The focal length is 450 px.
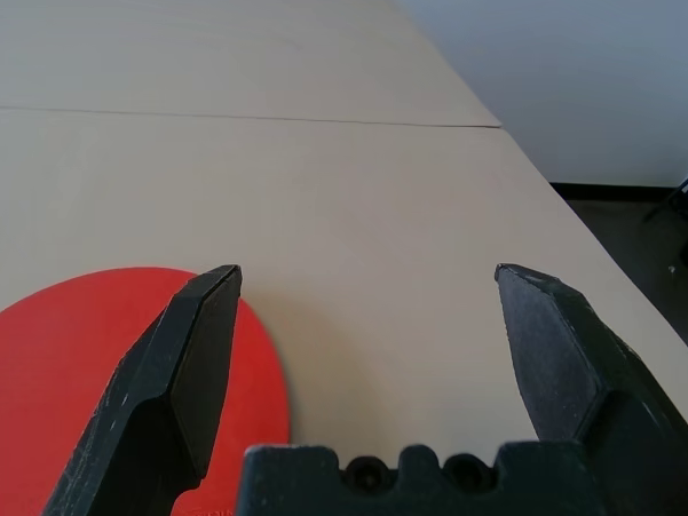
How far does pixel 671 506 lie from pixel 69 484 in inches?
3.47

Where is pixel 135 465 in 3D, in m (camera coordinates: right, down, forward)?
(-0.034, 0.033, 0.071)

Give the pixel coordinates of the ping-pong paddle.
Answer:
(53,381)

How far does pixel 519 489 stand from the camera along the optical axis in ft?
0.192

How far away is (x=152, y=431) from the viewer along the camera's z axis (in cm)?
7.7

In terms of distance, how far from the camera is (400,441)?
183 millimetres

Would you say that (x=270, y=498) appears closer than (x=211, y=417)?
Yes

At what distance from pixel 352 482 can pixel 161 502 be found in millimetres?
40

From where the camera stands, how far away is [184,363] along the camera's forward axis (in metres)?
0.084

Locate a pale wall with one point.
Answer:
[568, 72]

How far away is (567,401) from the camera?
87 millimetres

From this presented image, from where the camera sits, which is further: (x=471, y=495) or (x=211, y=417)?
(x=211, y=417)

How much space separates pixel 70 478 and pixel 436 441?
0.150 meters

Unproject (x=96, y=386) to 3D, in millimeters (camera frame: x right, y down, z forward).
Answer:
(-100, 52, 179)

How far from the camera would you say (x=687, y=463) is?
0.217 feet

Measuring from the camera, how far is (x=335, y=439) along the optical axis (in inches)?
7.15

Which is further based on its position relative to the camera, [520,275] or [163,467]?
[520,275]

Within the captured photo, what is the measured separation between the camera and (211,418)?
9.8 centimetres

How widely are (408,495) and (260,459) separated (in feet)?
0.067
